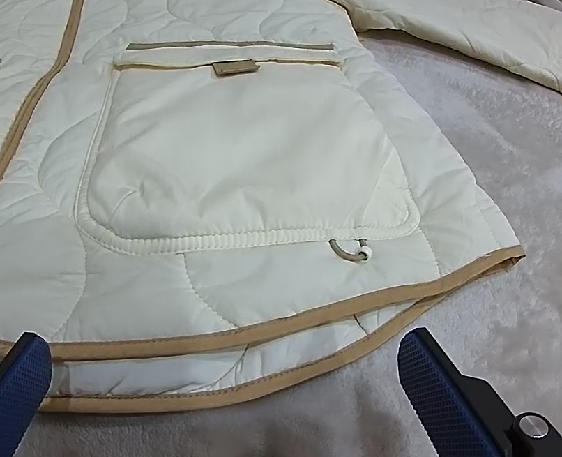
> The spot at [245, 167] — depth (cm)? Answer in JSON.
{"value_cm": 16.7}
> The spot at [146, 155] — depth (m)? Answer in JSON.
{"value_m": 0.168}
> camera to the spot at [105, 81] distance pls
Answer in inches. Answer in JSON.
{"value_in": 8.8}
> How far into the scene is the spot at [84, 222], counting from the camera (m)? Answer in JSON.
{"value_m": 0.145}
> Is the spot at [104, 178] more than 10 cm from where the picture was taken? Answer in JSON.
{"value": true}
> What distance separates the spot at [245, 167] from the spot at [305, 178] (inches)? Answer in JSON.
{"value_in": 0.9}
